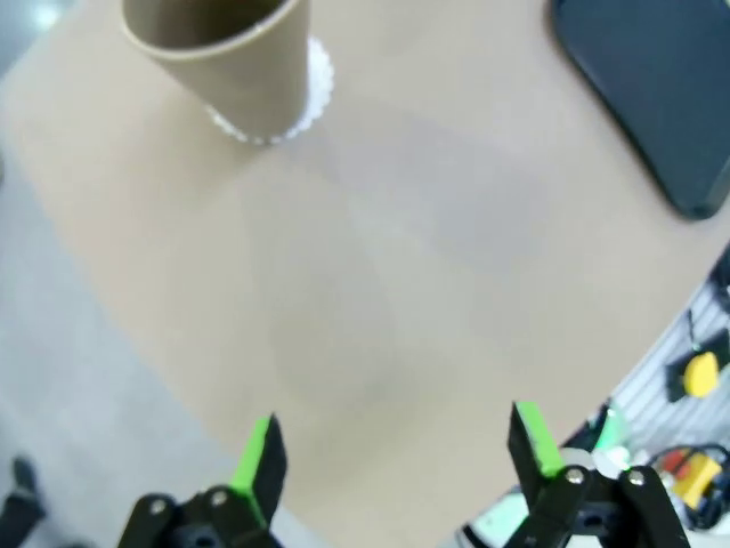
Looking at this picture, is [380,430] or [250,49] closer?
[250,49]

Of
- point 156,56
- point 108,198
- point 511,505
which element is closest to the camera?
point 156,56

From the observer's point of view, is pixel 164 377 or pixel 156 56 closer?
pixel 156 56

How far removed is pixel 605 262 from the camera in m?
0.31

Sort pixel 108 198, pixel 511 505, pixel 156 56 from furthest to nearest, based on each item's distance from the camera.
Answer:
pixel 511 505 → pixel 108 198 → pixel 156 56

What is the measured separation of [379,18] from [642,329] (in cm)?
34.9

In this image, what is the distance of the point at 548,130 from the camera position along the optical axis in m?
0.30

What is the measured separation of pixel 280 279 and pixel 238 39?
0.18 meters

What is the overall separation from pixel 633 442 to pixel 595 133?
1.358 feet

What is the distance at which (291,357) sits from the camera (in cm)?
29.9

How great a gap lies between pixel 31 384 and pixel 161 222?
1.34 m

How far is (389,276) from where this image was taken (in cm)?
30.0

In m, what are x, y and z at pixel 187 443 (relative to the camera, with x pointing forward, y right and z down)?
(1.117, -0.543, 0.494)

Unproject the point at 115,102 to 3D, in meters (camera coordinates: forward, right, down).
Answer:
(0.281, -0.210, -0.149)

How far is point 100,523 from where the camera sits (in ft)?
3.64

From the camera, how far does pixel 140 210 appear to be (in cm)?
28.7

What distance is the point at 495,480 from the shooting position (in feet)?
1.02

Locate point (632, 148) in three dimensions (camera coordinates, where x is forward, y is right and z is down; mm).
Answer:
(308, 239, -118)

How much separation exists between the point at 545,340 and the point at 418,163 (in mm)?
170

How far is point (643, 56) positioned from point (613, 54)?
0.04m

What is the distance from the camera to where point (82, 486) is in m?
1.10

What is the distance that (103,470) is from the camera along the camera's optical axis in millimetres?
1104

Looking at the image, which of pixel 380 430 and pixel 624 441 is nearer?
pixel 380 430
